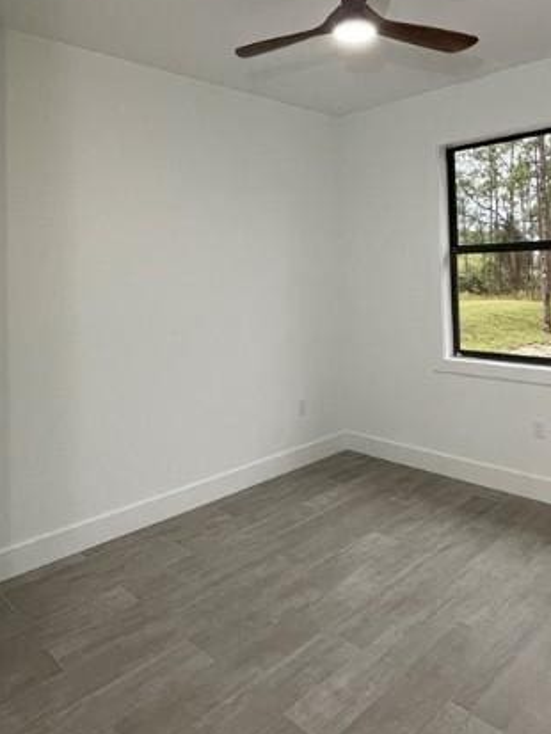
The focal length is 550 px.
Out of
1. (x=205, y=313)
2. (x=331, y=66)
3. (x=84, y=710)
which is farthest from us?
(x=205, y=313)

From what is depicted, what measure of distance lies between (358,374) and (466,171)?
176 centimetres

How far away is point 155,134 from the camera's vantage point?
10.7 ft

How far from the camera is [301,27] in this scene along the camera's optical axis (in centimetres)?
251

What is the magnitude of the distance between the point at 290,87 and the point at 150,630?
10.0 ft

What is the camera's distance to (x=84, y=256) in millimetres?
3138

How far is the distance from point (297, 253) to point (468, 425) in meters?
1.73

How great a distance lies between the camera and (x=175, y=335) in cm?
352

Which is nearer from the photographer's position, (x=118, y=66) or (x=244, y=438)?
(x=118, y=66)

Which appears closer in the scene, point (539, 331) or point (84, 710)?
point (84, 710)

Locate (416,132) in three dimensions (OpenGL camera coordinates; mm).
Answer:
(1009, 1686, -3570)

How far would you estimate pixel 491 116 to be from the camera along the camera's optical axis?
3.12 m

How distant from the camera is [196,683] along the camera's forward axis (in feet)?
7.44

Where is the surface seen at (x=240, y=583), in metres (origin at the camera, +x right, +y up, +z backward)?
(-0.12, -0.94, -2.85)

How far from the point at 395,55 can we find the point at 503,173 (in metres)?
1.11

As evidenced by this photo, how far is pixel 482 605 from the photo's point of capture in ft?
8.11

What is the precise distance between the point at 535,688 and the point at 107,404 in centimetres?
241

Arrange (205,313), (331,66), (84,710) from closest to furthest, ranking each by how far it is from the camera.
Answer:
(84,710) < (331,66) < (205,313)

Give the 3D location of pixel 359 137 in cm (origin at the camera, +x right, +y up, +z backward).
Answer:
(66, 181, -398)

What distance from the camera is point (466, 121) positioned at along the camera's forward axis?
3262 millimetres

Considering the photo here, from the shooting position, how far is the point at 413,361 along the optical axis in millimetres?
3924

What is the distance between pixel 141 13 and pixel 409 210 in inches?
84.1

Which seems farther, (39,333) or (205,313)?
(205,313)
